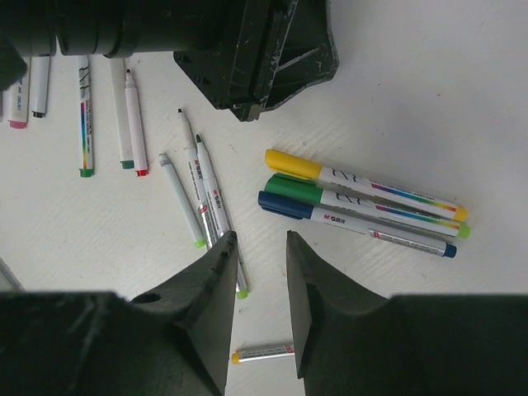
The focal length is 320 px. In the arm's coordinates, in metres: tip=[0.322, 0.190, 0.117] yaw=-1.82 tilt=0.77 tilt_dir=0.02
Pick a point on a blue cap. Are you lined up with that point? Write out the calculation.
Blue cap: at (272, 202)
Where the gripper would land if lowered straight down: (293, 208)
Error right in the image ≈ -0.015 m
Error up in the image ≈ 0.003 m
Image right, in the arm's axes = (cos(yaw), sin(yaw)) = (cos(-1.82), sin(-1.82)) = (-0.247, -0.969)
Image up, in the arm's axes = (-sin(yaw), cos(yaw)) = (0.969, -0.247)
Move = error right × image right + error up × image up = -0.015 × (-0.247, -0.969) + 0.003 × (0.969, -0.247) = (0.007, 0.014) m
Target = tip + move = (0.322, 0.190) + (0.007, 0.014) = (0.329, 0.204) m
Length of the move = √(0.007² + 0.014²) = 0.016 m
Lined up (within 0.02 m)? 0.016 < 0.02, so yes
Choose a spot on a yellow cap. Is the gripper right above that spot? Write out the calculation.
Yellow cap: at (290, 165)
Where the gripper would land if lowered straight down: (293, 208)
Error right in the image ≈ -0.003 m
Error up in the image ≈ 0.030 m
Image right, in the arm's axes = (cos(yaw), sin(yaw)) = (cos(-1.82), sin(-1.82)) = (-0.247, -0.969)
Image up, in the arm's axes = (-sin(yaw), cos(yaw)) = (0.969, -0.247)
Move = error right × image right + error up × image up = -0.003 × (-0.247, -0.969) + 0.030 × (0.969, -0.247) = (0.030, -0.005) m
Target = tip + move = (0.322, 0.190) + (0.030, -0.005) = (0.352, 0.185) m
Length of the move = √(0.030² + (-0.005)²) = 0.030 m
Lined up (within 0.02 m)? 0.030 ≥ 0.02, so no
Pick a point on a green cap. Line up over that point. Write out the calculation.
Green cap: at (292, 187)
Where the gripper would land if lowered straight down: (293, 208)
Error right in the image ≈ -0.001 m
Error up in the image ≈ 0.014 m
Image right, in the arm's axes = (cos(yaw), sin(yaw)) = (cos(-1.82), sin(-1.82)) = (-0.247, -0.969)
Image up, in the arm's axes = (-sin(yaw), cos(yaw)) = (0.969, -0.247)
Move = error right × image right + error up × image up = -0.001 × (-0.247, -0.969) + 0.014 × (0.969, -0.247) = (0.014, -0.002) m
Target = tip + move = (0.322, 0.190) + (0.014, -0.002) = (0.336, 0.188) m
Length of the move = √(0.014² + (-0.002)²) = 0.014 m
Lined up before the move (within 0.02 m)? 0.014 < 0.02, so yes
